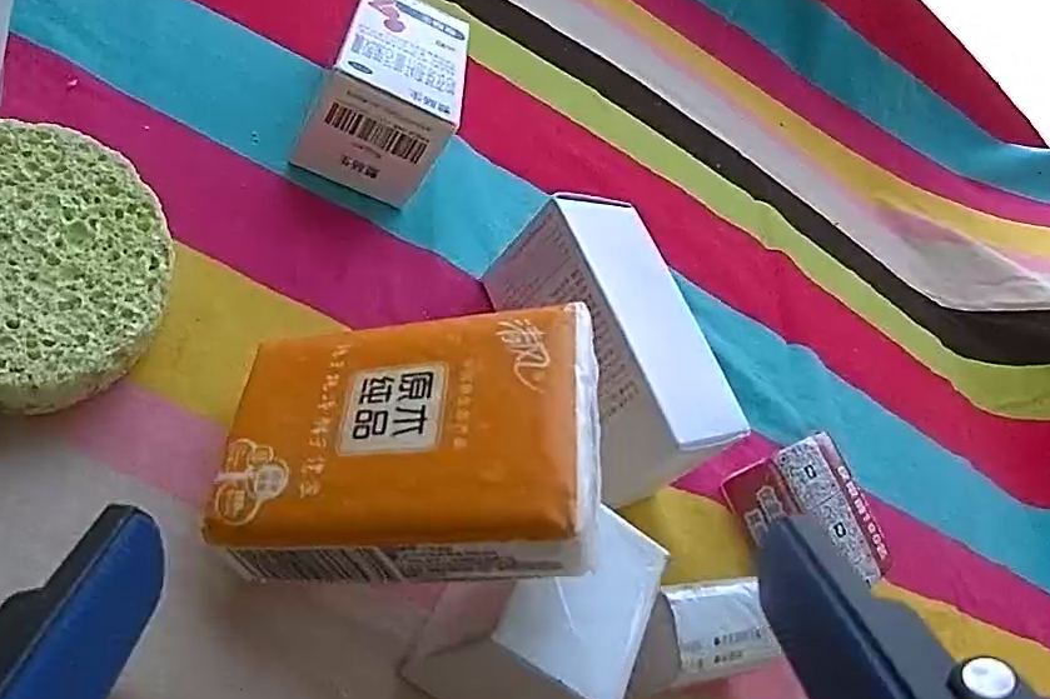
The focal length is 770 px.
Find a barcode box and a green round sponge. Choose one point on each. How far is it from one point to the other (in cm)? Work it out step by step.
Barcode box: pixel (389, 96), depth ~ 21.0 cm
Green round sponge: pixel (16, 263), depth ~ 14.6 cm
Gap across the image ~ 9.0 cm
Depth gap = 21.0 - 14.6 = 6.4 cm
Distance = sqrt(gap across the image**2 + depth gap**2) = sqrt(9.0**2 + 6.4**2) = 11.0 cm
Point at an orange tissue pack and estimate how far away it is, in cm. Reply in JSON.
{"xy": [406, 442], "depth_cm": 13.4}
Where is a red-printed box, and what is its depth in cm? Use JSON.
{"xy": [812, 493], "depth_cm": 21.7}
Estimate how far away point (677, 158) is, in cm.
37.4
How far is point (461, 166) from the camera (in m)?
0.271
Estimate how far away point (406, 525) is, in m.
0.125
